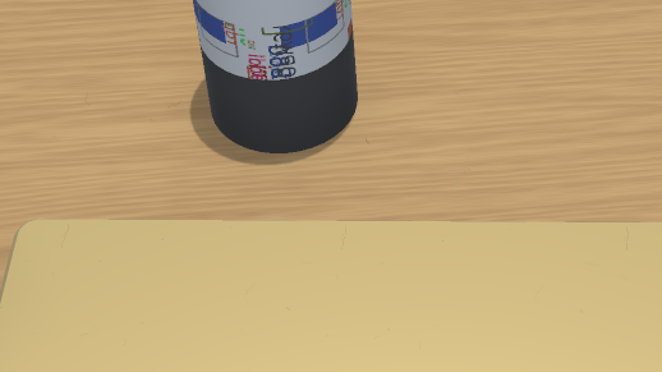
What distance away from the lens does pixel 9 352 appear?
0.612 m

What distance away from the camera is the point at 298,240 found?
63.8cm

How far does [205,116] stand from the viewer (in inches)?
27.69

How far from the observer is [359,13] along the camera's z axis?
0.740 metres

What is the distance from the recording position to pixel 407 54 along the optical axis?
0.721m

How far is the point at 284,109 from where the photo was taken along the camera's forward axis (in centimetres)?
66.9
